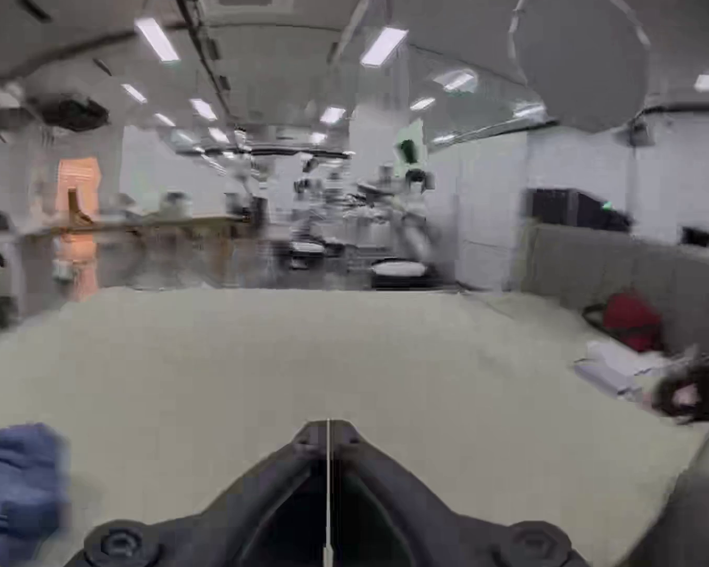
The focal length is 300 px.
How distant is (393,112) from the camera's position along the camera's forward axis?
225.40 inches

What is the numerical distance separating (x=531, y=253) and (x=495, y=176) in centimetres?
201.0

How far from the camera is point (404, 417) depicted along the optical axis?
409 mm

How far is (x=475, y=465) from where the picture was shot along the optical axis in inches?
12.11

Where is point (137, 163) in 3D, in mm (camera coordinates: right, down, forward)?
(-5142, -2986, 5486)

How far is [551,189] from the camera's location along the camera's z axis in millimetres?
3742

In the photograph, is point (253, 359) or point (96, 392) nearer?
point (96, 392)

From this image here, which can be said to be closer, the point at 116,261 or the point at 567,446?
the point at 567,446

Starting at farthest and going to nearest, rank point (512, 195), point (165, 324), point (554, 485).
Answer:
1. point (512, 195)
2. point (165, 324)
3. point (554, 485)

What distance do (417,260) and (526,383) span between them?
2441mm

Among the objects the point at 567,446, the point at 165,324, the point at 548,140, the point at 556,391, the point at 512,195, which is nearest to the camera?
the point at 567,446

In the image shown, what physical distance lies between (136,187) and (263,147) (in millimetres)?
3790

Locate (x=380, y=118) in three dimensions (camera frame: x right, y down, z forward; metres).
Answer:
(0.606, -3.540, 5.743)

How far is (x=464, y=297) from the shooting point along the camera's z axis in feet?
3.899

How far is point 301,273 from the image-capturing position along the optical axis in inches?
152.03

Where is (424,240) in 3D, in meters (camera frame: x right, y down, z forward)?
(0.692, -0.424, 2.846)

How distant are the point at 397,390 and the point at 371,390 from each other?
4.5 cm

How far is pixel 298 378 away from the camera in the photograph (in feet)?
1.635

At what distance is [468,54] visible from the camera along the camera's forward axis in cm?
559.4

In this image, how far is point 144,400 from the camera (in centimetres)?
36.1

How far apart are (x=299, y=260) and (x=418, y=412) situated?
356.3cm

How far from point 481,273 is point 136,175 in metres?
7.442

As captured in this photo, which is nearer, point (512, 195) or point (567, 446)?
point (567, 446)
